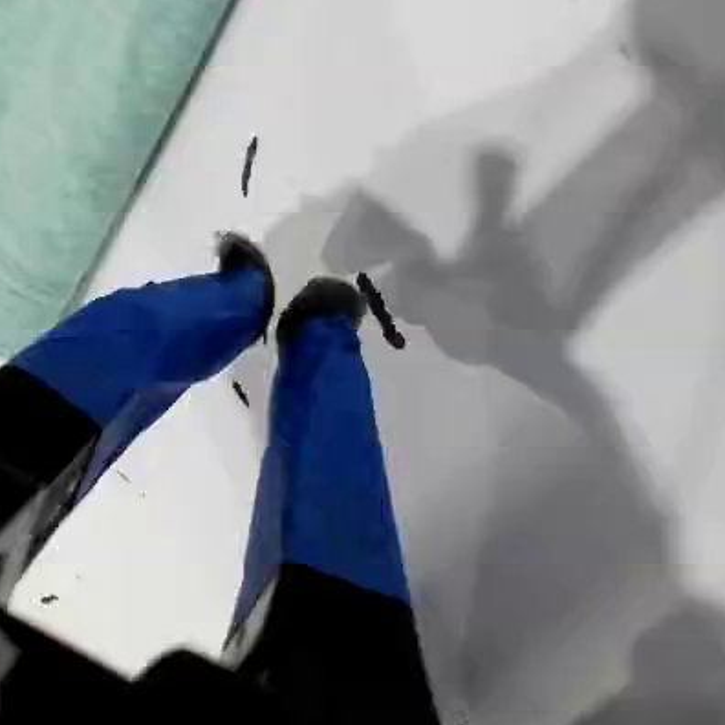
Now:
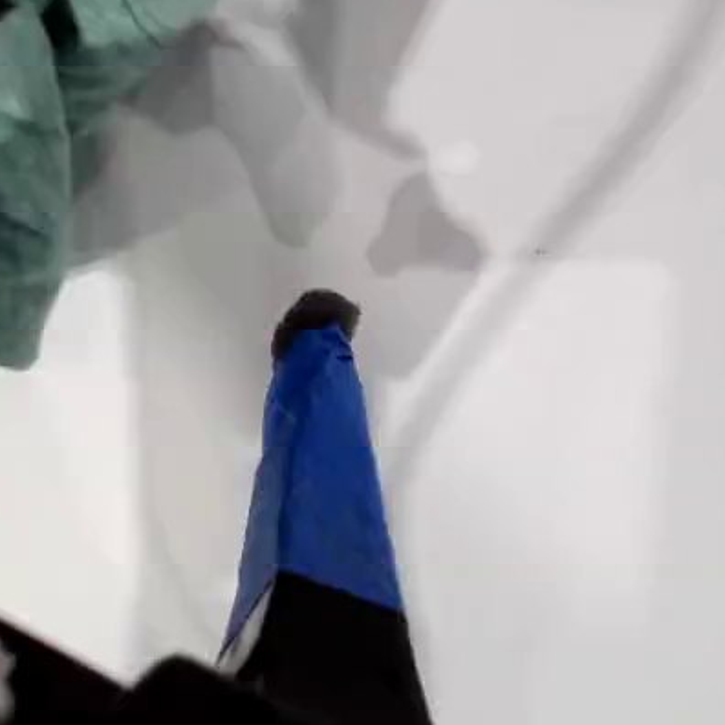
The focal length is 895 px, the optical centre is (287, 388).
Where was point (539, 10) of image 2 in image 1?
out of view
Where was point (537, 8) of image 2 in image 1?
out of view
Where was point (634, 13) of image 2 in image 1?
out of view
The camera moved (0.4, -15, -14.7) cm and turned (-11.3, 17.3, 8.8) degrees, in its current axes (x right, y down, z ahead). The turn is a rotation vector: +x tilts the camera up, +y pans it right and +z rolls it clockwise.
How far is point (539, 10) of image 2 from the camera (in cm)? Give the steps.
Match in image 1: out of view, so can't triangulate
Depth by eye ≈ 20.1 cm
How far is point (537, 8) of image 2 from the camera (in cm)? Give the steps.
Match in image 1: out of view, so can't triangulate
Depth by eye ≈ 20.1 cm
